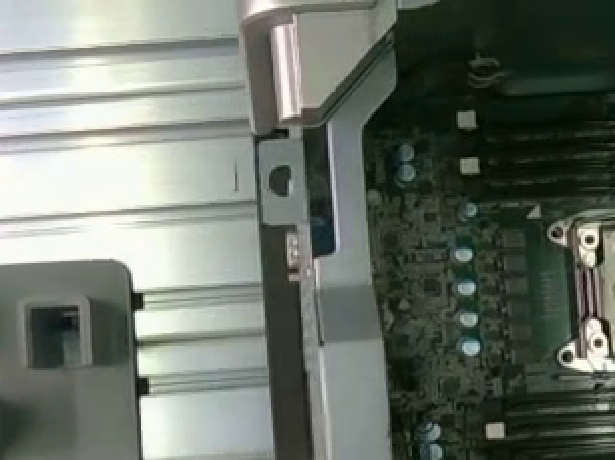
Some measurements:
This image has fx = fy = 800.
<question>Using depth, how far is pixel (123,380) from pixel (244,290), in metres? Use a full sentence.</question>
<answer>In the real scene, pixel (123,380) and pixel (244,290) are separated by 0.07 m, point to point.</answer>
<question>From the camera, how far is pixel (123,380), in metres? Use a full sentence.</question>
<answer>In this image, the depth of pixel (123,380) is roughly 0.36 m.</answer>
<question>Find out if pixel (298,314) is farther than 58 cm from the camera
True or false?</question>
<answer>false</answer>
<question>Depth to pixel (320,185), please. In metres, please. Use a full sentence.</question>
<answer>Relative to the camera, pixel (320,185) sits at a depth of 0.23 m.</answer>
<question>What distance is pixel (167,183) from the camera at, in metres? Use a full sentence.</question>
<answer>Pixel (167,183) is at a depth of 0.38 m.</answer>
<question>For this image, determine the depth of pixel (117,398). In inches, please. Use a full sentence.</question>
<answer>The distance from the camera to pixel (117,398) is 14 in.</answer>
